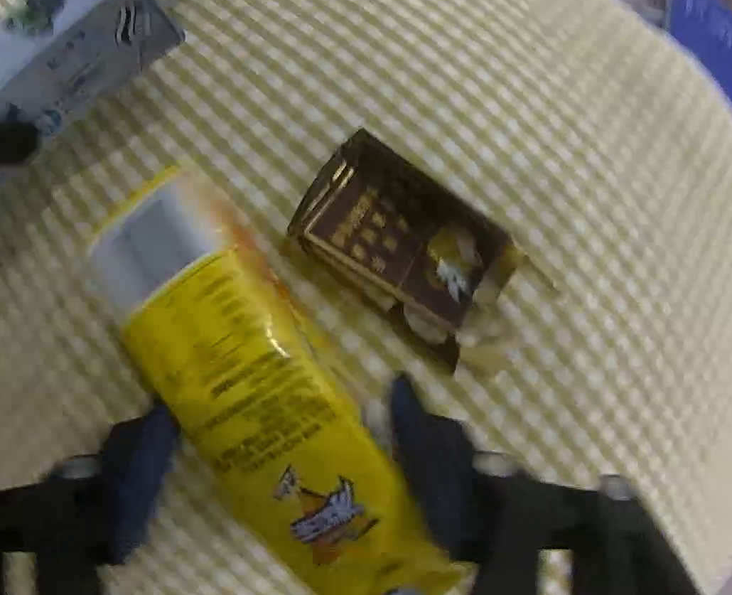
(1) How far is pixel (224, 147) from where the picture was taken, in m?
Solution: Estimated at 0.154 m.
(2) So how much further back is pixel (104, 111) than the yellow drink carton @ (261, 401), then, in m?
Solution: by 0.058 m
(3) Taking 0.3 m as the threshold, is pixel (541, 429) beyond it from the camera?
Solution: no
